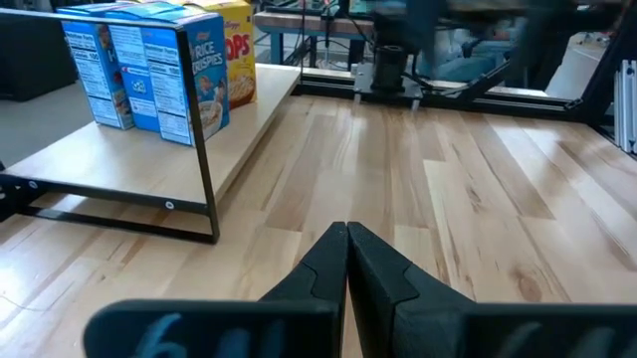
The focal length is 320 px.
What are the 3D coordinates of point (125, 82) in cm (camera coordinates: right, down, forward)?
(-20.2, -10.4, 33.2)

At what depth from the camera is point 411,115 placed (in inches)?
22.13

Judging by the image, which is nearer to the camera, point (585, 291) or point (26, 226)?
point (585, 291)

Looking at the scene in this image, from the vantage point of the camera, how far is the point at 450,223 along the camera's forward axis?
0.33 metres

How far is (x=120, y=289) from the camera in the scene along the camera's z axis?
241mm

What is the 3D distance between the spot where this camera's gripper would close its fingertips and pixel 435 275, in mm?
192

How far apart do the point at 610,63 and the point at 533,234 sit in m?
0.41

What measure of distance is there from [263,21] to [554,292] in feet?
5.28

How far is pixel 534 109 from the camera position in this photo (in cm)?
58.1

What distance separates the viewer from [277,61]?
170.2cm

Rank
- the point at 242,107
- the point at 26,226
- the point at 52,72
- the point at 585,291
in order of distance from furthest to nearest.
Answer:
the point at 52,72
the point at 242,107
the point at 26,226
the point at 585,291

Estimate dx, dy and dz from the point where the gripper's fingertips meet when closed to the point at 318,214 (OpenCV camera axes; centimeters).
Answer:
(-1.2, 1.4, 22.0)

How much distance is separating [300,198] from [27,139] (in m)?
2.39

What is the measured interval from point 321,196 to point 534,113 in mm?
472

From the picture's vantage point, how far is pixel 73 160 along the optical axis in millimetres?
304

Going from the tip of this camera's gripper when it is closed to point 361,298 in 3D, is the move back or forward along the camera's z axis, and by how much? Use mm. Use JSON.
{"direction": "back", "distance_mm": 27}

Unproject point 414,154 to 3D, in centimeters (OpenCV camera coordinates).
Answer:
(13.0, -3.8, 44.6)

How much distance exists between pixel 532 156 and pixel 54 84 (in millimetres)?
3379

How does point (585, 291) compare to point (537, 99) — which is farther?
point (537, 99)

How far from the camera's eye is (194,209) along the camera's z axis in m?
0.27

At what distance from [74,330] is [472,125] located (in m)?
0.57

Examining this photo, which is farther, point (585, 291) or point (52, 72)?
point (52, 72)

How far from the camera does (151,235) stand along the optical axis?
0.953 feet

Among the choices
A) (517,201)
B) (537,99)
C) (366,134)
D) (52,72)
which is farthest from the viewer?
(52,72)

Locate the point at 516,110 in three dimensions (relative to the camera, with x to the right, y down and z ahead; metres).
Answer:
(0.356, -0.130, 0.584)

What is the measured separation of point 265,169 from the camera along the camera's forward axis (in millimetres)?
393

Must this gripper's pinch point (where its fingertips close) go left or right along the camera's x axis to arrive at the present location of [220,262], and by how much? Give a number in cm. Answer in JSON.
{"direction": "left", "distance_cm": 9.4}
